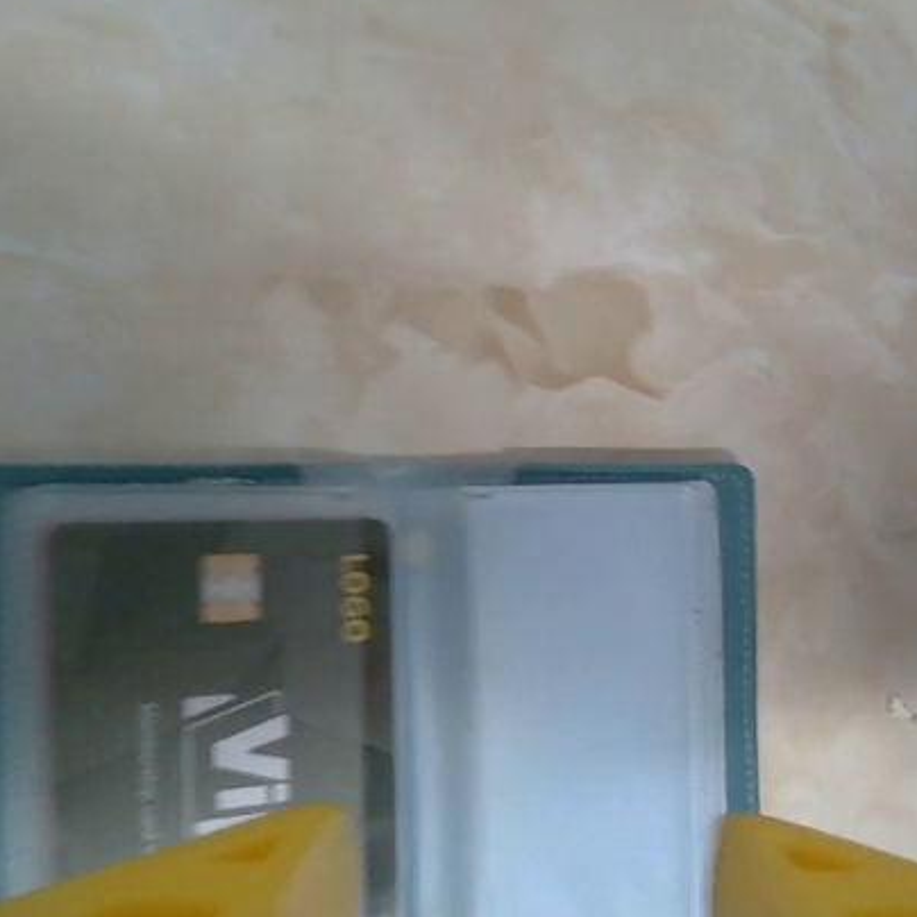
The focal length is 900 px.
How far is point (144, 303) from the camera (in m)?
0.149
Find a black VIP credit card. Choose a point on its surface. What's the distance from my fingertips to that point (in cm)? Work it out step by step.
Where the fingertips would meet: at (532, 853), depth ≈ 9.4 cm
Black VIP credit card: at (219, 654), depth ≈ 14.4 cm
Ahead = object depth - fingertip depth = 14.4 - 9.4 = 5.0 cm
Right of the fingertips ≈ -5.0 cm
Down from the fingertips ≈ -1.4 cm
Straight-line distance = sqrt(ahead^2 + right^2 + down^2) = sqrt(5.0^2 + (-5.0)^2 + (-1.4)^2) = 7.2 cm
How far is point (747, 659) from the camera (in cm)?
19.7
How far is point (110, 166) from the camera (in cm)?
14.7
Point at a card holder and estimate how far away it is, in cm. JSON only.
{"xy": [552, 688], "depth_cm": 17.3}
